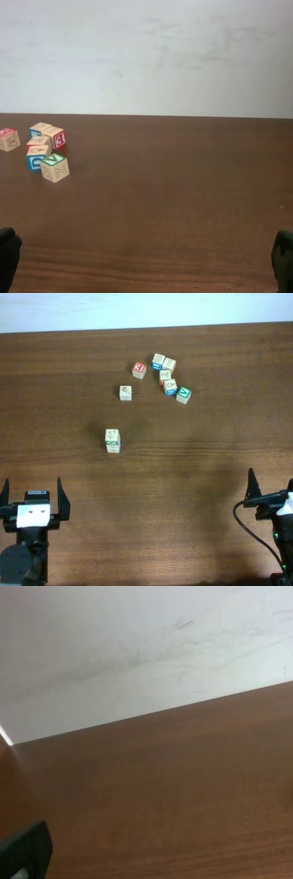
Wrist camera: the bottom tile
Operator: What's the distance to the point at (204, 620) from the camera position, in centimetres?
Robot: 53.4 cm.
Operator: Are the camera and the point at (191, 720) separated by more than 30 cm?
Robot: Yes.
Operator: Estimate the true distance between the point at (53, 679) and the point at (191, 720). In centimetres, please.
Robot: 33.6 cm.
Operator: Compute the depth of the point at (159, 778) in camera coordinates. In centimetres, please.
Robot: 42.6 cm.
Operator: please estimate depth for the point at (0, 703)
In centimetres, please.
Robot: 73.3 cm.
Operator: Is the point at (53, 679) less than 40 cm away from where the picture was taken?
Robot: No.
